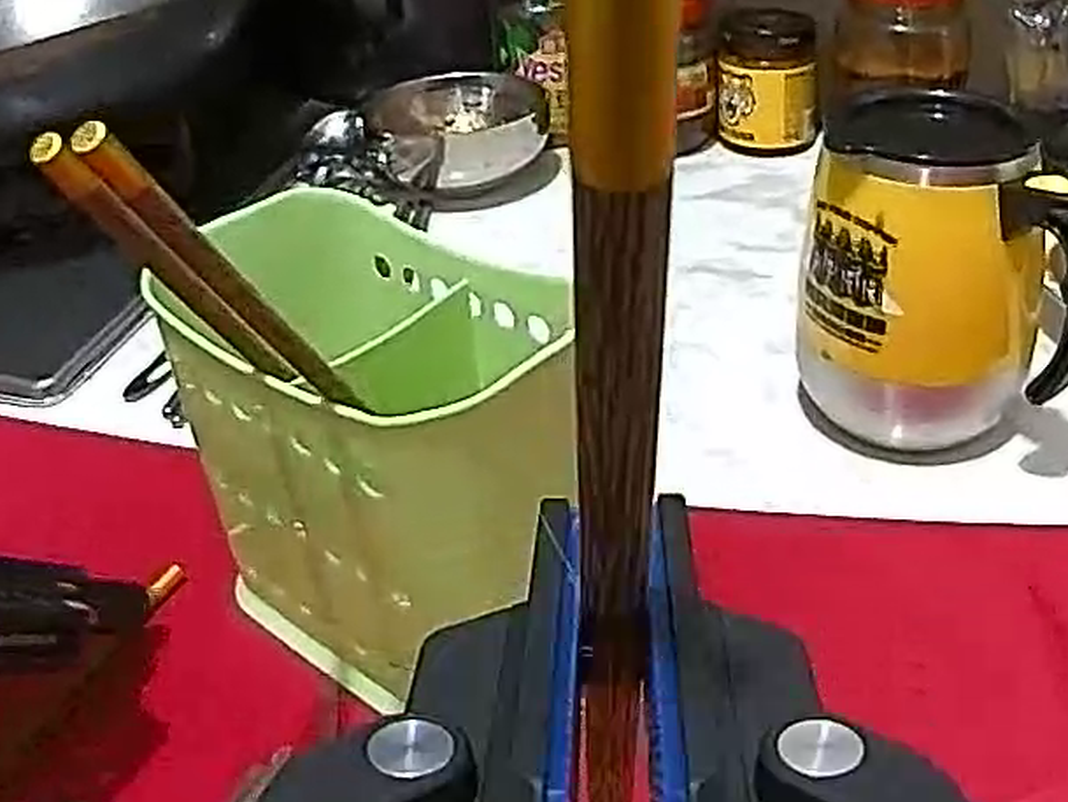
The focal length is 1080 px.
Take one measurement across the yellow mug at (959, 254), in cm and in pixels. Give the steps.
Actual span ~ 14.4 cm
Endpoints: (953, 446), (965, 94)
Span in pixels = sqrt((965 - 953)**2 + (446 - 94)**2) = 352 px
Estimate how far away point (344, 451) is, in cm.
26.6
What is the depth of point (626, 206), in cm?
6.9
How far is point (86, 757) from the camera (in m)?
0.301
